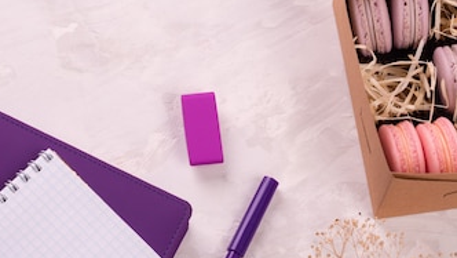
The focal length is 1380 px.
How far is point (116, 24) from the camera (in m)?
0.871
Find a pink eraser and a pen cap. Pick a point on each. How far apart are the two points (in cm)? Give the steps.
Pink eraser: at (203, 129), depth ≈ 84.9 cm
Pen cap: at (253, 215), depth ≈ 83.5 cm
Gap in the image plane ≈ 6.0 cm
Depth gap = 84.9 - 83.5 = 1.4 cm
Straight-line distance = sqrt(gap in the image plane^2 + depth gap^2) = sqrt(6.0^2 + 1.4^2) = 6.2 cm
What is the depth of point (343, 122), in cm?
86.5
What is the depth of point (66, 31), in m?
0.869
